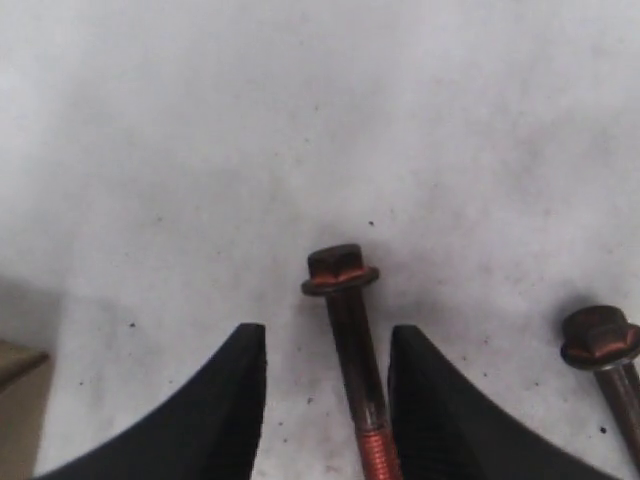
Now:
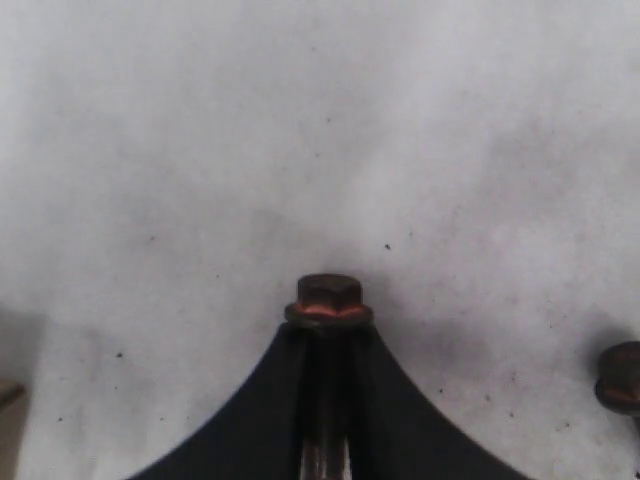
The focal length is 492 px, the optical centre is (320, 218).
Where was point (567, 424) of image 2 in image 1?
[536, 383]
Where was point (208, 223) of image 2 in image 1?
[209, 205]
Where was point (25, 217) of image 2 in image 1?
[44, 202]
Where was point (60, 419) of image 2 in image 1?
[81, 383]
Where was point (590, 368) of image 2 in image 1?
[556, 331]
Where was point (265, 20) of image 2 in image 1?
[256, 18]
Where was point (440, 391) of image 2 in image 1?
hidden
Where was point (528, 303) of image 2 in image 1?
[500, 272]
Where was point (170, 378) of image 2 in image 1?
[178, 344]
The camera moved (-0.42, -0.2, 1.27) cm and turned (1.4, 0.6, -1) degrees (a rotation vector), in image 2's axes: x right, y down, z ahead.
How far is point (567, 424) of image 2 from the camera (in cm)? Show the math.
In image 1: (536, 383)
Lens distortion: small
Without the rotation = (536, 383) rotated by (-1.4, -0.6, 1) degrees = (529, 399)
Disparity in x = 529 - 567 = -38 px
Pixels from centre = 529 - 320 = 209 px
Depth = (focal length · move right - pixels from centre · move ahead) / disparity = (492 · (-0.42) - 209 · 1.27) / (-38) = (-206.64 - 265.43) / (-38) = -472.07 / (-38) = 12.4 cm
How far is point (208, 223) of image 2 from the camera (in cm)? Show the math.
In image 1: (209, 205)
Lens distortion: small
Without the rotation = (209, 205) rotated by (-1.4, -0.6, 1) degrees = (204, 215)
Disparity in y = 215 - 223 = -8 px, too small to triangulate
Depth ≈ 12.4 cm
